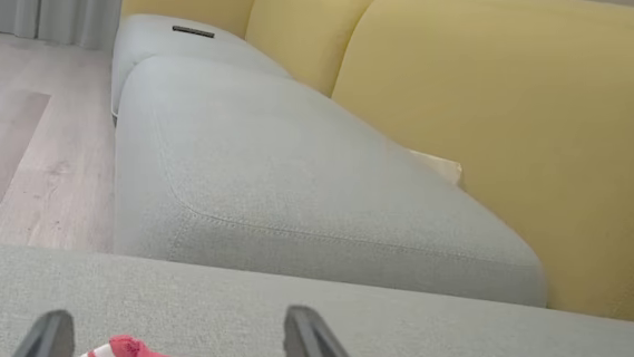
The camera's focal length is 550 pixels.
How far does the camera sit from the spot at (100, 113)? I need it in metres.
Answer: Close to 2.14 m.
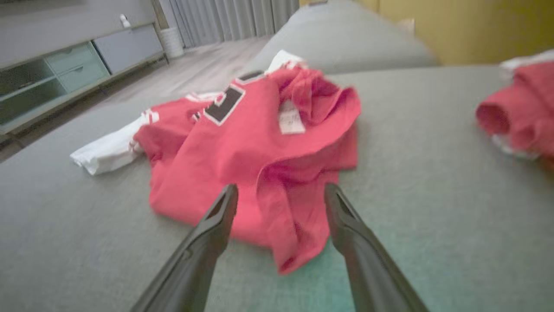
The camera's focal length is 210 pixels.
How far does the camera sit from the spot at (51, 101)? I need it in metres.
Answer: Close to 1.60 m.
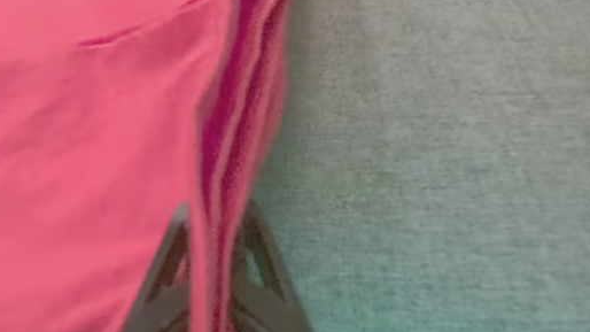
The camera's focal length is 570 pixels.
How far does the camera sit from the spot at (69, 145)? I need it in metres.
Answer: Close to 0.13 m.
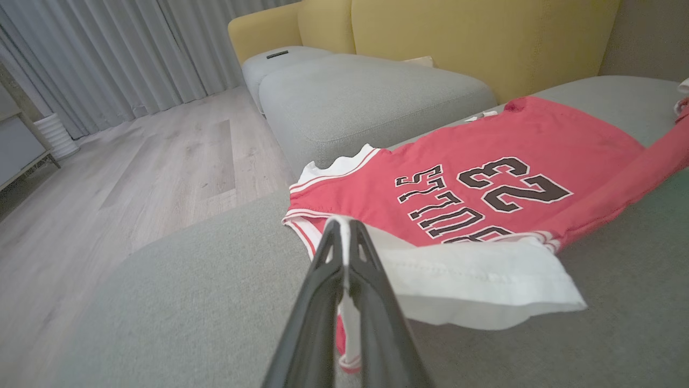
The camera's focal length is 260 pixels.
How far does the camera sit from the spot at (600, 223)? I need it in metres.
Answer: Close to 0.21 m.
